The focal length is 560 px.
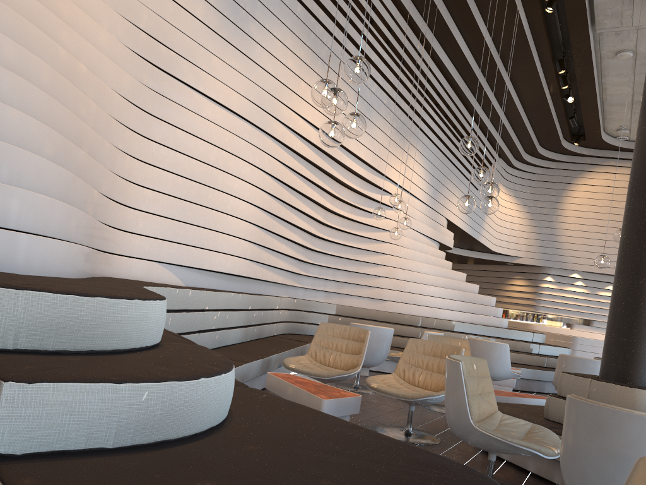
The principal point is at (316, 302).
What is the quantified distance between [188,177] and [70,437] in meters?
3.65

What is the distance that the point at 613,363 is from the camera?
12.6 ft

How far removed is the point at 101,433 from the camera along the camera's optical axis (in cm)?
131

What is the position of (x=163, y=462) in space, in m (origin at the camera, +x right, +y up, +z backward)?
(-0.36, -0.38, -1.32)

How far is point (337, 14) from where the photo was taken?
6356 millimetres

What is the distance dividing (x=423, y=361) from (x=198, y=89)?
2.93 metres

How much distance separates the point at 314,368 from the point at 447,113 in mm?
7245

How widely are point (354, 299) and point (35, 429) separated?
7.61 m

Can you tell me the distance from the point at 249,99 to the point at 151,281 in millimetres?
1995

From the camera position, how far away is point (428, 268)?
9.46 meters

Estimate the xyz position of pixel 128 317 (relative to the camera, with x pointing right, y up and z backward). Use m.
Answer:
(-0.58, -0.05, -1.72)

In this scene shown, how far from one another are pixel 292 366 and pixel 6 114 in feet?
9.64

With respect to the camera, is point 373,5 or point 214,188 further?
point 373,5

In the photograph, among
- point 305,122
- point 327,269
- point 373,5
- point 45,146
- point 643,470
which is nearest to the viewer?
point 643,470

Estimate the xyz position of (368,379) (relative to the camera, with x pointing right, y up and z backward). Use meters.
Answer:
(0.42, -0.62, -4.47)

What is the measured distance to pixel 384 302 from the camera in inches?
349

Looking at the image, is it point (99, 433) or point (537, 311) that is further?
point (537, 311)

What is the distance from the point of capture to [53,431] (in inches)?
48.9

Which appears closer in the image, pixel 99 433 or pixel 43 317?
pixel 99 433

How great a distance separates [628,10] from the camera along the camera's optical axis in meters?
8.52

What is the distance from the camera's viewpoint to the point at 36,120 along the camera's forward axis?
8.46 ft

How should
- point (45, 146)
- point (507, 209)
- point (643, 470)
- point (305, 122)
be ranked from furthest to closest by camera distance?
point (507, 209), point (305, 122), point (45, 146), point (643, 470)

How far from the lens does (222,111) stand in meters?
4.88
